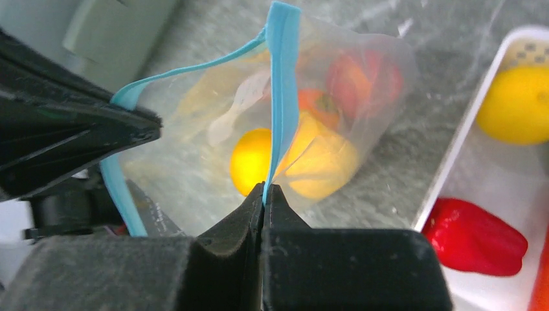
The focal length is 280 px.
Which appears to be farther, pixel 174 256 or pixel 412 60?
pixel 412 60

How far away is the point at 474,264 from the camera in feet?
0.838

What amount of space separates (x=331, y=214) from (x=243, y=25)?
1.006 ft

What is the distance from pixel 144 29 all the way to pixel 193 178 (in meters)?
0.248

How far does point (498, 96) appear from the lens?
257mm

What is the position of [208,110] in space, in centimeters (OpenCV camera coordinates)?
(-11.2, -6.9, 44.2)

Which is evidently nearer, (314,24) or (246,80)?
(314,24)

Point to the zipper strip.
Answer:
[280, 97]

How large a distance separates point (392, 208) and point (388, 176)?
4.0cm

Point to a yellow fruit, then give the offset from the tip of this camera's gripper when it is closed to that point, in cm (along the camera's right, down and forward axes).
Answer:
(515,104), offset (21.6, -6.3, 9.8)

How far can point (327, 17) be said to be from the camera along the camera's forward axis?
383mm

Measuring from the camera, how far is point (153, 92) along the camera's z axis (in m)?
0.480

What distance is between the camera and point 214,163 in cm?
43.3

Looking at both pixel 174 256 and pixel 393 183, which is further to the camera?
pixel 393 183

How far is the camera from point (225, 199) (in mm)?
424

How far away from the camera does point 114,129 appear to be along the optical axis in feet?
0.503

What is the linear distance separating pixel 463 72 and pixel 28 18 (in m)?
0.519

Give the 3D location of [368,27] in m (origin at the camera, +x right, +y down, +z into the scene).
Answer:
(0.116, -0.165, 0.365)

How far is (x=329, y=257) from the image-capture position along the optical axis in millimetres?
32
